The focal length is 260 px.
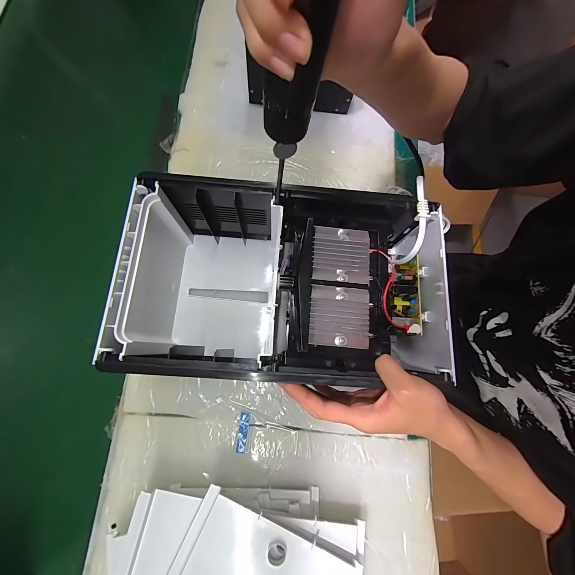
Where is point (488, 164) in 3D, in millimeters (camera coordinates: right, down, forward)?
(206, -126, 266)

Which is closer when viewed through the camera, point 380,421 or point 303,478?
point 380,421

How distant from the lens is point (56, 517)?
14.35 inches

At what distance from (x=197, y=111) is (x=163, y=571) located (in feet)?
2.149

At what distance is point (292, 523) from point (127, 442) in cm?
22.9

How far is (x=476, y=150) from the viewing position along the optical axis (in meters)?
0.275

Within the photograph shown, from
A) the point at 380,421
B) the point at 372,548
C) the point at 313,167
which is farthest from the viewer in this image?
the point at 313,167

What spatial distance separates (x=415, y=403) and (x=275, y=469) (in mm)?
221

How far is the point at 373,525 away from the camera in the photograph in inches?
13.33

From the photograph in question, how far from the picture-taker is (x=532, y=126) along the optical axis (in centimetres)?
22.4

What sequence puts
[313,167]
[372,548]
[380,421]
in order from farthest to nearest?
[313,167] → [372,548] → [380,421]

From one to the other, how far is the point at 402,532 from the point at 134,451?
36.4 centimetres

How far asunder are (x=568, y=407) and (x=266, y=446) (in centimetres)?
32.0

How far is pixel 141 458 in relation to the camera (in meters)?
0.339

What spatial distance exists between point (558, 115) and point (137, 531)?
554 millimetres

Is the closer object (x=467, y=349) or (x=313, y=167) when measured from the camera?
(x=467, y=349)

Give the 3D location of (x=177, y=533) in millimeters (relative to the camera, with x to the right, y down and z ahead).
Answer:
(-134, 300, 317)

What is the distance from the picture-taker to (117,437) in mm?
341

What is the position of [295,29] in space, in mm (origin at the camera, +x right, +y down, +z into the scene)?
(4, -116, 117)

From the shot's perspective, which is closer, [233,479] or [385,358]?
[385,358]

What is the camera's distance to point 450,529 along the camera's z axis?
97.7cm

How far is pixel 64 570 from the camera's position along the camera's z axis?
0.345 metres

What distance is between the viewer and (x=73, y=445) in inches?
16.43
